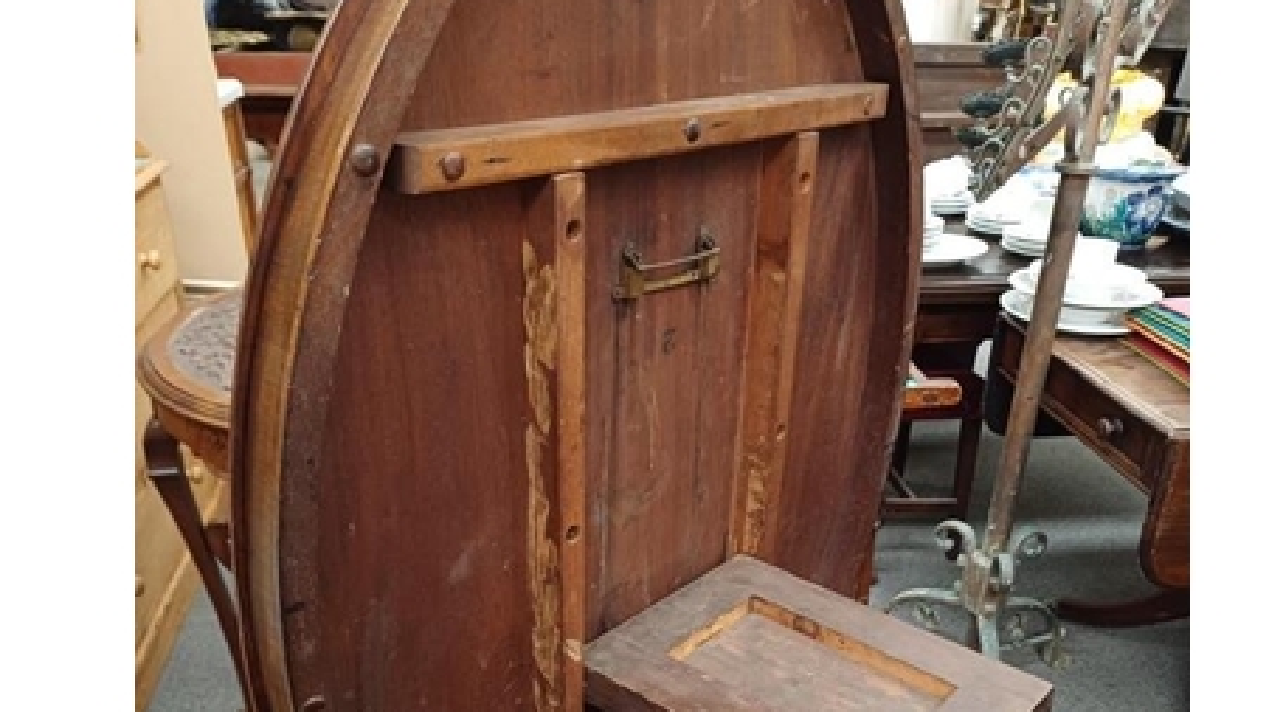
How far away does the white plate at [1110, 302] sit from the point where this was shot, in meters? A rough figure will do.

About 2.59 meters from the camera.

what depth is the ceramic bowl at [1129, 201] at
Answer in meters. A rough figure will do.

About 2.86 meters.

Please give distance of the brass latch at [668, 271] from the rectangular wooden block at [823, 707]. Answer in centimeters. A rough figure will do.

Close to 45 centimeters.

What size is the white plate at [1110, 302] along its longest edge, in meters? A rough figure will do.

Somewhere around 0.26 meters.

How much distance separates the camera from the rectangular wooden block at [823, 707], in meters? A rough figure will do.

1.51 meters.

